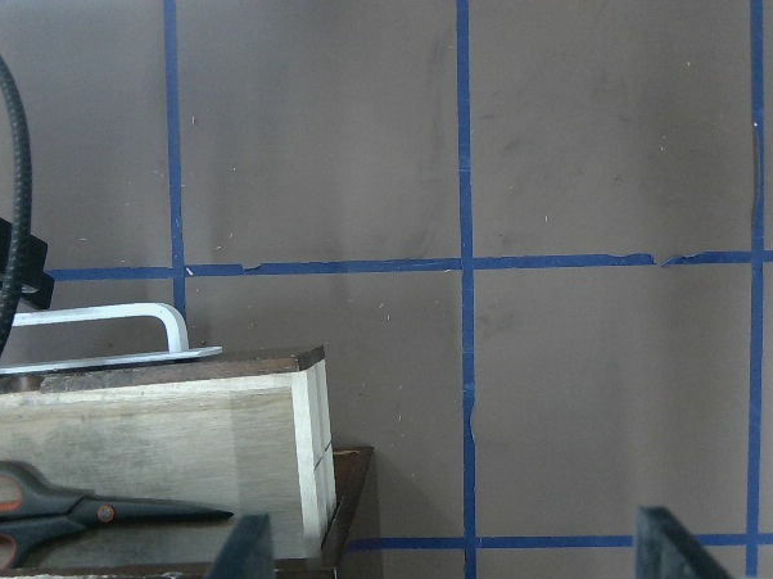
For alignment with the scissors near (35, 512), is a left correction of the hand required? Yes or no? yes
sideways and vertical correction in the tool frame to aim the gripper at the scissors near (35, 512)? 256 millimetres left; 98 millimetres down
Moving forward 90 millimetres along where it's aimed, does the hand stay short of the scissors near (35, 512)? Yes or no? yes
